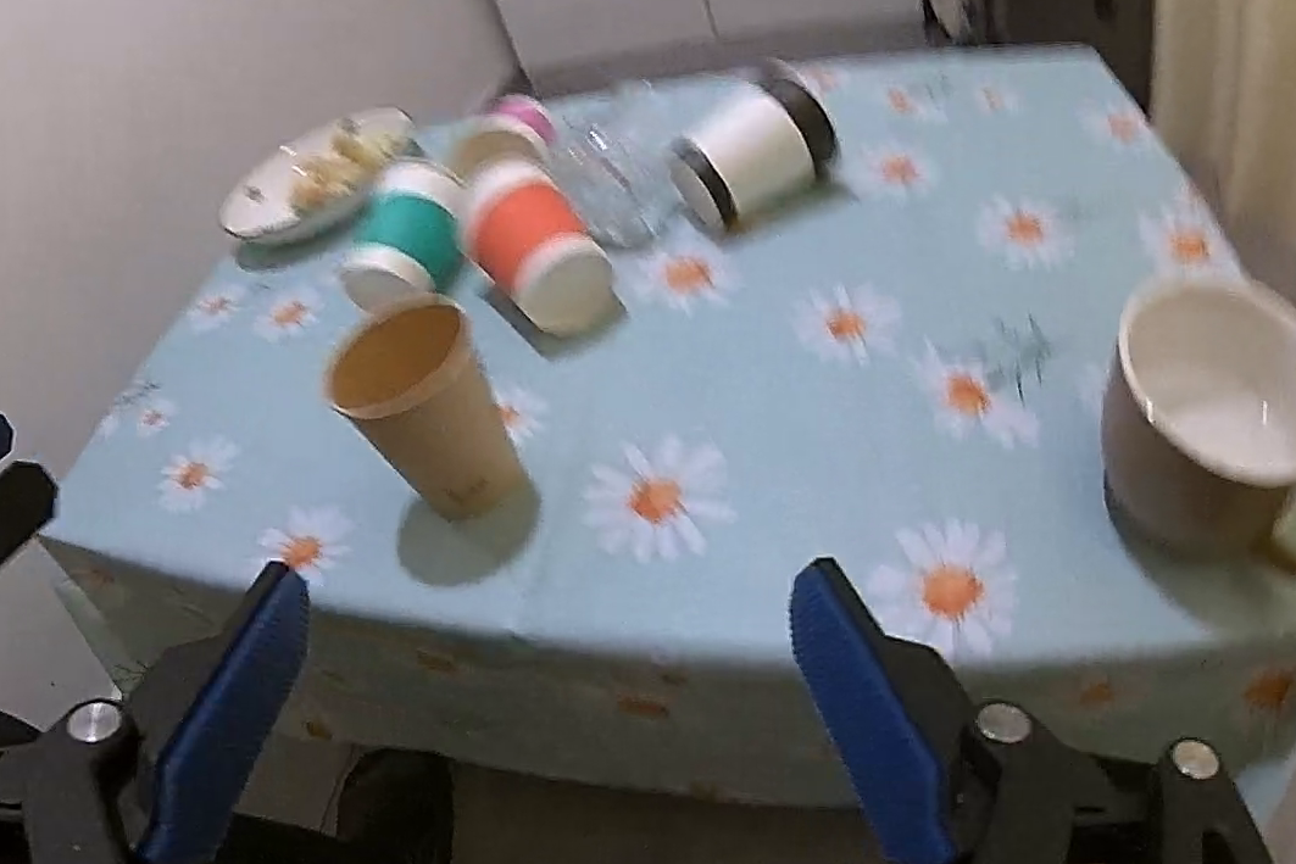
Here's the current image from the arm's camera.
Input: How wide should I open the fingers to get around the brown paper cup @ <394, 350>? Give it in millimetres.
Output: 57
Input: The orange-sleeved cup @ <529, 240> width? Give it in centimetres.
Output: 6.0
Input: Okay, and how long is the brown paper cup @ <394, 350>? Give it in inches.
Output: 4.0
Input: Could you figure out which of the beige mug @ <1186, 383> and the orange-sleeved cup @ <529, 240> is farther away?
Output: orange-sleeved cup
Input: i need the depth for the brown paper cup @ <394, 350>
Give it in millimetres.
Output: 340
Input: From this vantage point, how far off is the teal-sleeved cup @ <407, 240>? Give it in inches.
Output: 18.4
